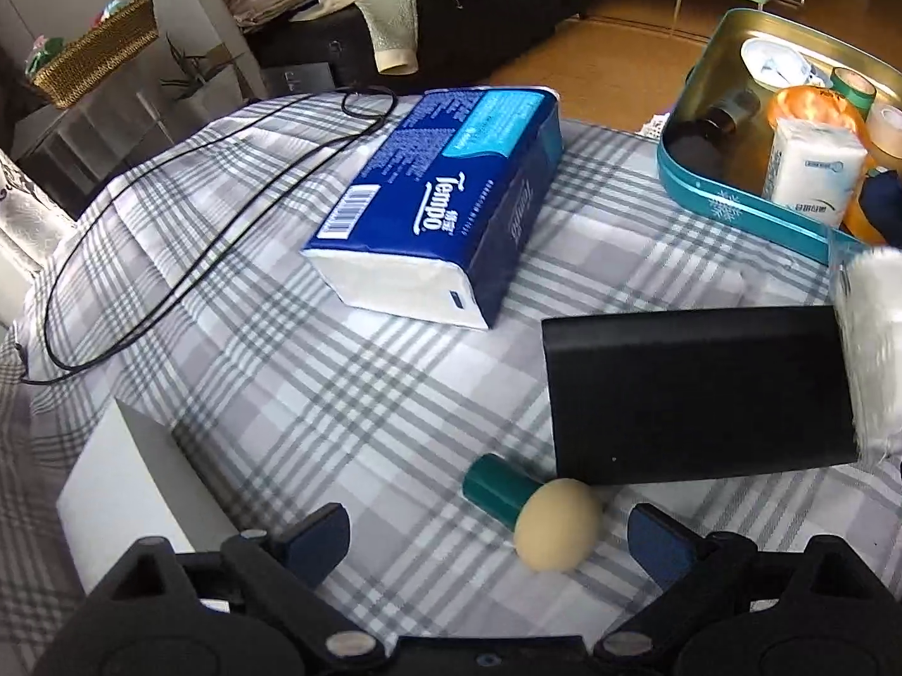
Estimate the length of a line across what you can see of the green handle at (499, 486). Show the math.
Physical size ≈ 2.1 cm
Opposite edges: (484, 510), (512, 467)
Size in pixels = √((512 - 484)² + (510 - 467)²) = 51 px
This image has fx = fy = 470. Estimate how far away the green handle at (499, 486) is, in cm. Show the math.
Distance from the camera = focal length · physical size / size in pixels = 470 · 2.1 / 51 = 19.4 cm
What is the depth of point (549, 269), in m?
0.257
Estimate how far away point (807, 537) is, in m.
0.166
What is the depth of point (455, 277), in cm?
20.9
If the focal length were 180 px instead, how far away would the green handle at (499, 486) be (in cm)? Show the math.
Distance from the camera = focal length · physical size / size in pixels = 180 · 2.1 / 51 = 7.4 cm
